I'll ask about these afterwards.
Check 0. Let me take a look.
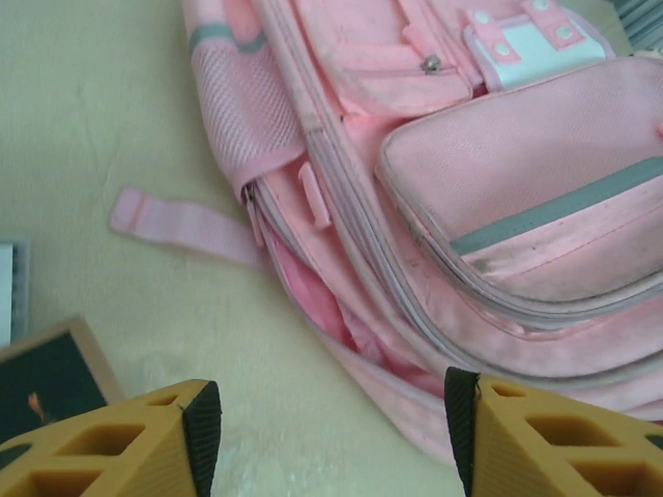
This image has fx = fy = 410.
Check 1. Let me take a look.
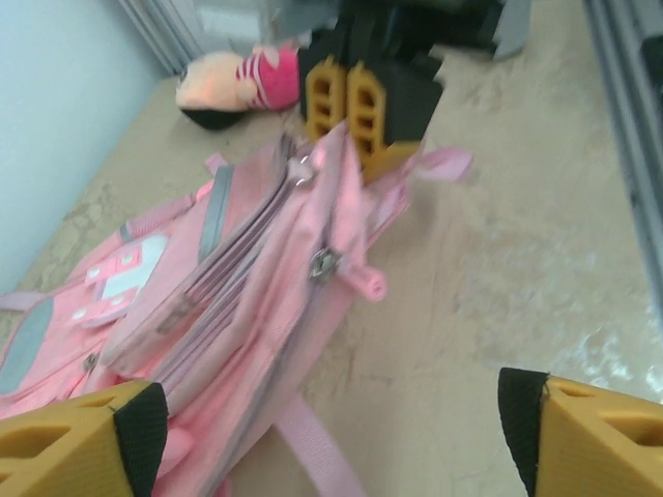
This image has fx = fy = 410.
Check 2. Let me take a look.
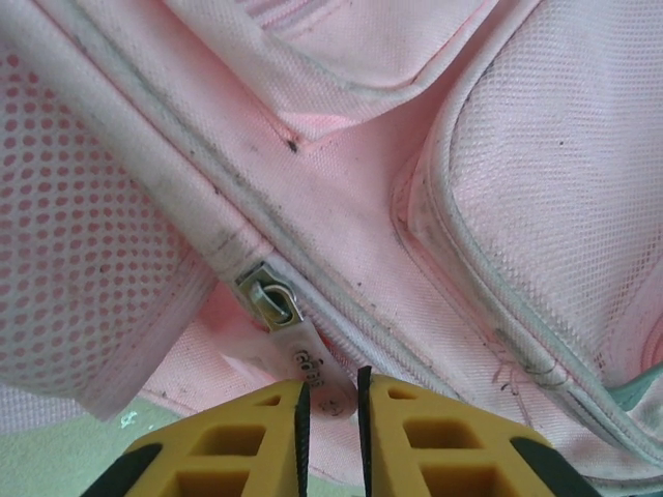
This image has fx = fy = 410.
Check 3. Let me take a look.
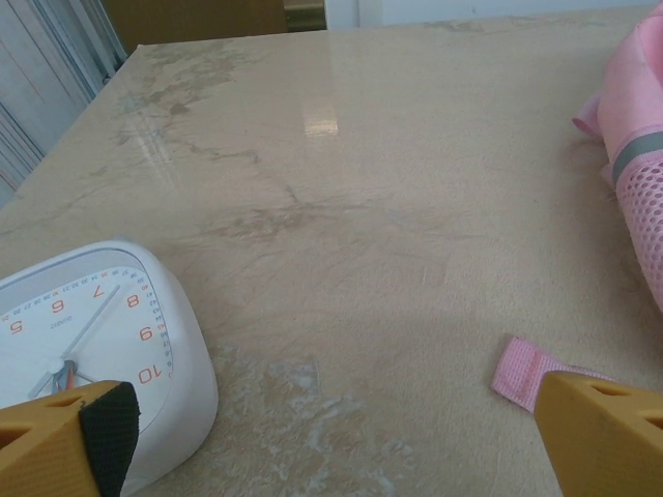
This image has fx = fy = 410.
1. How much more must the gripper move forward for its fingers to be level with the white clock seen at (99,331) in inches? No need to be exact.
about 2 in
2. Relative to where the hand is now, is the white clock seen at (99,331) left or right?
left
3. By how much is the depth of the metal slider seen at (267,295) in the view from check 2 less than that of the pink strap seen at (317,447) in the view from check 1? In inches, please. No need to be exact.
8 in
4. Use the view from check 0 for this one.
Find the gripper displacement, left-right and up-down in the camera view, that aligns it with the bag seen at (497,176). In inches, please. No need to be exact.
4 in to the right, 0 in up
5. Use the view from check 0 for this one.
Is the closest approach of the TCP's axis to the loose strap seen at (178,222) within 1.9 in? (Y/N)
N
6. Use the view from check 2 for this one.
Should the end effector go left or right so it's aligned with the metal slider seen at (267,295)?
left
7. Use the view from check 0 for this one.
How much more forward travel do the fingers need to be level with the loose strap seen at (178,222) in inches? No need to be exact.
about 6 in
